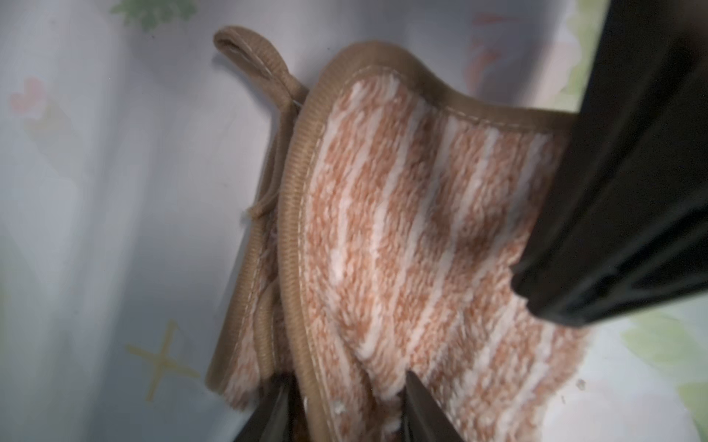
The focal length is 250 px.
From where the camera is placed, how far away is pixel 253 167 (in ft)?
0.320

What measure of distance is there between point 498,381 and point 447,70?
0.358 feet

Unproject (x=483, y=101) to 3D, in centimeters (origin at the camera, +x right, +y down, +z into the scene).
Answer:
(4.8, -4.3, 8.7)

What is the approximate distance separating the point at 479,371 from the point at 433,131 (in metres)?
0.082

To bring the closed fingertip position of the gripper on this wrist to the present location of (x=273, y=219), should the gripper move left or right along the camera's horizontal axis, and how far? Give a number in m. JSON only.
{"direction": "left", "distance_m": 0.028}

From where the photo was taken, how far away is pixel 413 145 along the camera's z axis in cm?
9.0

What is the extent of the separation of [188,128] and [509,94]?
0.126 m

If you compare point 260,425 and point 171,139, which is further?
point 171,139

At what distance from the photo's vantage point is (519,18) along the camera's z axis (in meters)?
0.094

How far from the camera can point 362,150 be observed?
8.7cm

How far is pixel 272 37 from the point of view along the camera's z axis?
96mm

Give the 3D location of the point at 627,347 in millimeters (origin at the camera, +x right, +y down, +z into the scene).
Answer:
(109, 42, 96)

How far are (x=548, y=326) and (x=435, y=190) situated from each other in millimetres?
61

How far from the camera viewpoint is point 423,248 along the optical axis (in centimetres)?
9.0

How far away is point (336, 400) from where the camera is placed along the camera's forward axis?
0.084 m

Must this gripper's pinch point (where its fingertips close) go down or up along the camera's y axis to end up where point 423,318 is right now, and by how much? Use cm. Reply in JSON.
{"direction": "up", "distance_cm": 2.0}

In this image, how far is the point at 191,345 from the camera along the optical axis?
100 millimetres

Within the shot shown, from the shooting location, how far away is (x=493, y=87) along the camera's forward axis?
9.5 centimetres

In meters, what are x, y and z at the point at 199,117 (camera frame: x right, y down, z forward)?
(-0.059, -0.042, 0.098)

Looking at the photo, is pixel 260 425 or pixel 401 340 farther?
pixel 401 340

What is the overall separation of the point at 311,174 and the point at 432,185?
4.4 cm

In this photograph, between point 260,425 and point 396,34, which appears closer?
point 260,425

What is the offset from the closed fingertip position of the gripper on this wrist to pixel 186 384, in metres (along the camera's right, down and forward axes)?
(-0.065, 0.008, 0.005)

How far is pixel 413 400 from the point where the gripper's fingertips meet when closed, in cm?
2.7

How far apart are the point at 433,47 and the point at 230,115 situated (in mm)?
83
